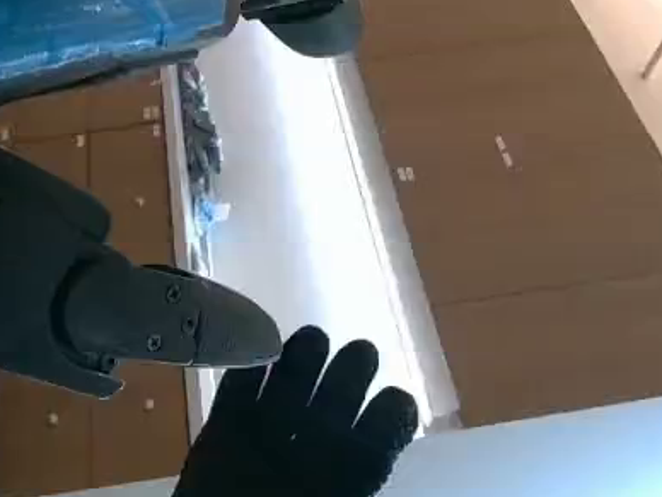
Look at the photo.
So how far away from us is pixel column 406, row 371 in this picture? Roughly 201.1 cm from the viewpoint.
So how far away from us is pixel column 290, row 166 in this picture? Roughly 235.0 cm from the viewpoint.
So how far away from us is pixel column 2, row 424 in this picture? Roughly 170.9 cm from the viewpoint.
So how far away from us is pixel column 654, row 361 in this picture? Roughly 193.2 cm from the viewpoint.
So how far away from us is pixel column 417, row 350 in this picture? Roughly 196.6 cm from the viewpoint.
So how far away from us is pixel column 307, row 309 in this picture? Roughly 211.2 cm from the viewpoint.
